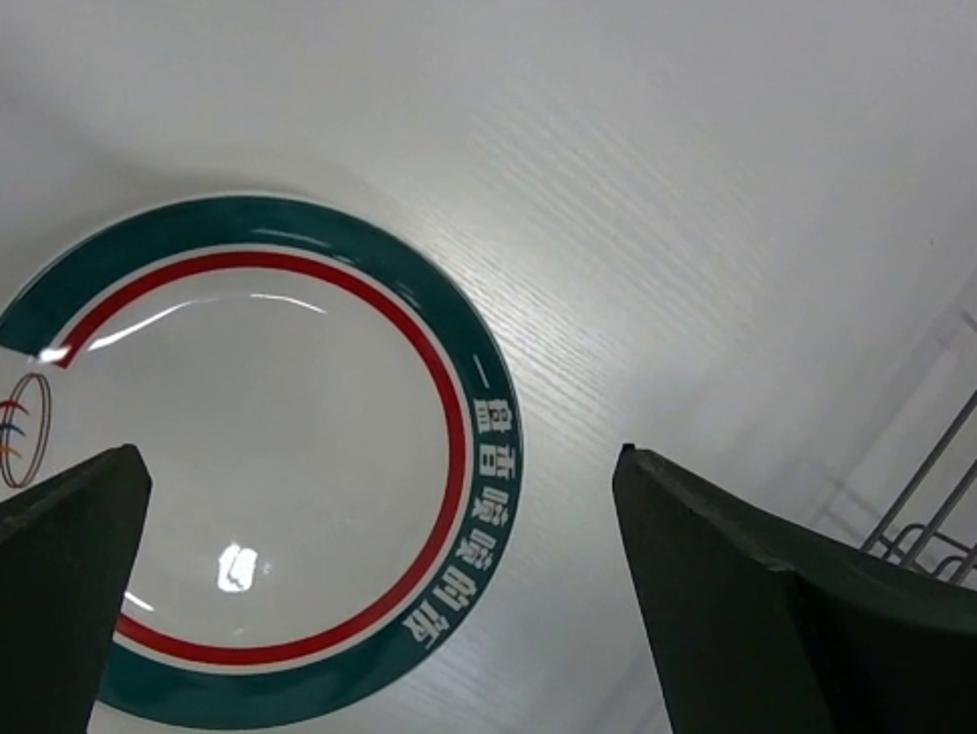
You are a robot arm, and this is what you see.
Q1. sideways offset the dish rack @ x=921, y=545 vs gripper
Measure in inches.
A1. Best guess: 9.7 in to the right.

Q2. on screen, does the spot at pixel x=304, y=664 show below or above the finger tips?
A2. In the picture, the spot at pixel x=304, y=664 is below the finger tips.

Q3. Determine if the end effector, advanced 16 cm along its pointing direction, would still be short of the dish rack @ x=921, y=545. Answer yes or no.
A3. No

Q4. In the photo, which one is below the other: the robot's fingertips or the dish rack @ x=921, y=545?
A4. The dish rack @ x=921, y=545 appears below the robot's fingertips in the photo.

